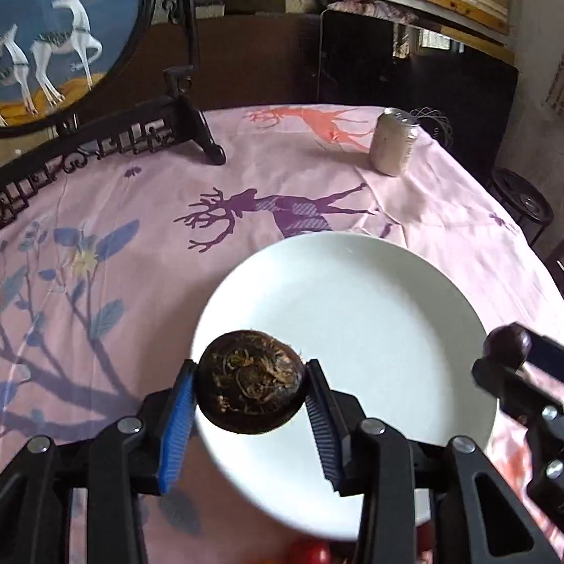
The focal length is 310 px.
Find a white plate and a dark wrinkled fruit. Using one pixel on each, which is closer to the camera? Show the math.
White plate: at (392, 334), depth ≈ 25.6 cm
Dark wrinkled fruit: at (248, 376), depth ≈ 10.6 cm
Comparison: 10.6 < 25.6
Closer: dark wrinkled fruit
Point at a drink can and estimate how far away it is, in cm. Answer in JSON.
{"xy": [398, 129], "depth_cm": 35.2}
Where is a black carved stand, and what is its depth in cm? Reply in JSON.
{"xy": [168, 120], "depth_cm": 40.1}
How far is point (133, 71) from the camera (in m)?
0.815
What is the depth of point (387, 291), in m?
0.279
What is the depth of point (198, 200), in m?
0.362
